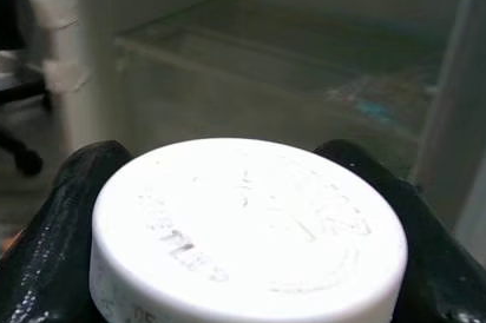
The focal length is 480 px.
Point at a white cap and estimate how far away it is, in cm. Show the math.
Position in the image: (250, 259)
Edges: (91, 280), (400, 280)
Apparent span = 400 - 91 = 309 px
Real span ≈ 3.7 cm
Distance from the camera = focal length · real span / apparent span = 480 · 3.7 / 309 = 5.7 cm
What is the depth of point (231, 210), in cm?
6.2
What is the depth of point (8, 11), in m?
0.94
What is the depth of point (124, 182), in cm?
6.6
